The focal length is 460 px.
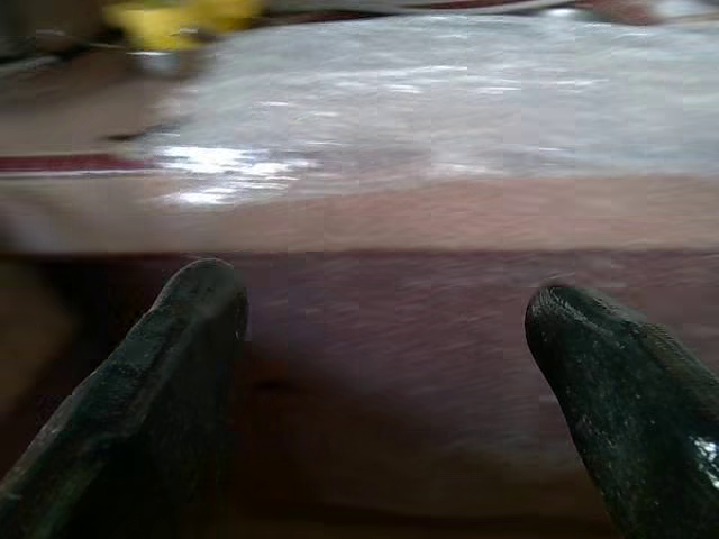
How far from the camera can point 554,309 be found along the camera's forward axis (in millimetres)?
91

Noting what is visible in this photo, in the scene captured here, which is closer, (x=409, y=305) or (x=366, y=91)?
(x=366, y=91)

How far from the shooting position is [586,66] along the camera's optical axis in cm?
31.5

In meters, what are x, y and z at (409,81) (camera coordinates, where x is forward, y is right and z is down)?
(0.325, 0.034, -0.135)

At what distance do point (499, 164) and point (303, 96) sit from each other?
0.153 meters

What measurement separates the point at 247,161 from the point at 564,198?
20.1 cm

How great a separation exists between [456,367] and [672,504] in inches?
15.35

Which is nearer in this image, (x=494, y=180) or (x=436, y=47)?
(x=494, y=180)

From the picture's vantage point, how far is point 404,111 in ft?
0.978

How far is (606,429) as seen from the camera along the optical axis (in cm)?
7.4

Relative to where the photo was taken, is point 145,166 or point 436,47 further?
point 436,47

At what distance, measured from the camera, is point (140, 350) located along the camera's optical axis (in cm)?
6.6

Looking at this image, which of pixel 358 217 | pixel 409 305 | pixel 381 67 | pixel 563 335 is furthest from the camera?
pixel 409 305

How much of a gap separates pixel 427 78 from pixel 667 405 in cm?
30.7

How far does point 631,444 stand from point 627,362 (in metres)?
0.012

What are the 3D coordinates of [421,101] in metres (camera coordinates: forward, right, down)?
(0.304, 0.041, -0.112)

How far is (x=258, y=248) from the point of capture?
0.358m

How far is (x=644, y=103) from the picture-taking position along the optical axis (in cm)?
28.2

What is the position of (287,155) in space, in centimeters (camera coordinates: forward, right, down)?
(29.1, -4.8, -7.3)

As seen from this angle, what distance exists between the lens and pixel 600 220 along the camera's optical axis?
11.11 inches

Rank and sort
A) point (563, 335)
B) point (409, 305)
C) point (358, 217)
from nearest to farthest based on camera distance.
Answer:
point (563, 335) → point (358, 217) → point (409, 305)

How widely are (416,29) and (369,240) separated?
0.203m

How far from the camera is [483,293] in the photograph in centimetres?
36.0
